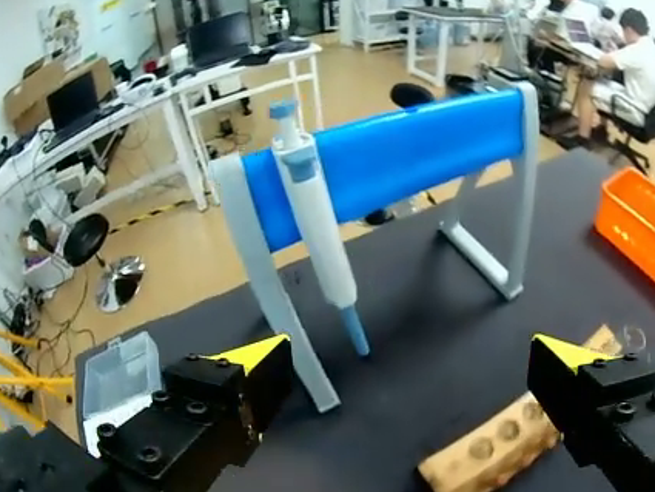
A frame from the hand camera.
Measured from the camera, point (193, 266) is 1590 mm away.
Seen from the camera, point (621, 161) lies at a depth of 1708 mm.
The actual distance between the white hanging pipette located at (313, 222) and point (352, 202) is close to 49 mm.
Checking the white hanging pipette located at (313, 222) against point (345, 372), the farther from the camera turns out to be point (345, 372).
